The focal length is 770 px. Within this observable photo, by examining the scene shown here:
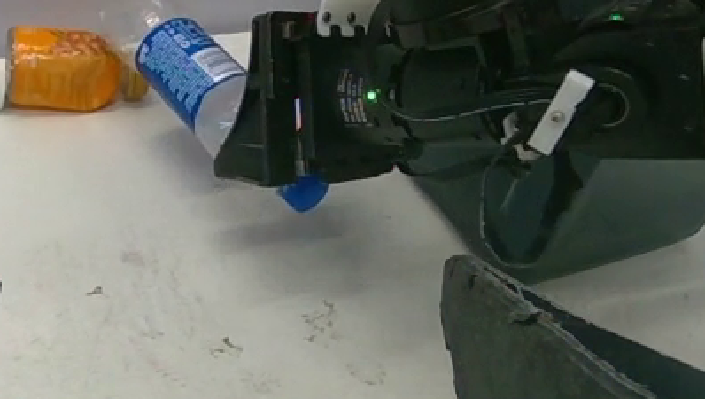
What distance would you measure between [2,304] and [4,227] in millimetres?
68

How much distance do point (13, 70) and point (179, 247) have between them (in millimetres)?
204

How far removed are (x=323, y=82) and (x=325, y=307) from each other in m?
0.173

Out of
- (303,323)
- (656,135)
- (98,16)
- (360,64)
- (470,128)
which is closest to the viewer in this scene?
(656,135)

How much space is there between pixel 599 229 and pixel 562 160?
0.212 m

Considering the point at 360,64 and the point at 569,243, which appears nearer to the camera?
the point at 360,64

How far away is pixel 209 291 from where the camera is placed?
520 millimetres

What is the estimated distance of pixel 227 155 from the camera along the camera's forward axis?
0.494 m

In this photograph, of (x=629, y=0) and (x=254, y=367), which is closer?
(x=629, y=0)

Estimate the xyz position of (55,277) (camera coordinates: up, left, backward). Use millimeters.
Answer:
(-53, 199, -494)

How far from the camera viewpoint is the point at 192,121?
20.50 inches

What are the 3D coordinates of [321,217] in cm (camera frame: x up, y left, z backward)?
(-1.4, 2.6, -60.2)

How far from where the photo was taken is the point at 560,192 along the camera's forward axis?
1.309ft

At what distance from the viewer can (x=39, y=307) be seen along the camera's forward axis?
474mm

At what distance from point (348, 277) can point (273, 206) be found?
0.084 metres

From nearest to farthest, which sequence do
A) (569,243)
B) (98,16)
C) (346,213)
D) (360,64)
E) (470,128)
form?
(470,128) < (360,64) < (569,243) < (346,213) < (98,16)

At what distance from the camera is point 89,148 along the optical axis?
1.939 feet

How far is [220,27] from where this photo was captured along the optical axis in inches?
29.74

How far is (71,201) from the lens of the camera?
1.792 feet

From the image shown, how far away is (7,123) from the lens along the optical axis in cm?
58.7

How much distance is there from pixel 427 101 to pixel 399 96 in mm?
17

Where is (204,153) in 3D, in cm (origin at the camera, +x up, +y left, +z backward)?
(3.8, 12.2, -62.0)

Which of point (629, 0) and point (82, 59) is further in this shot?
point (82, 59)
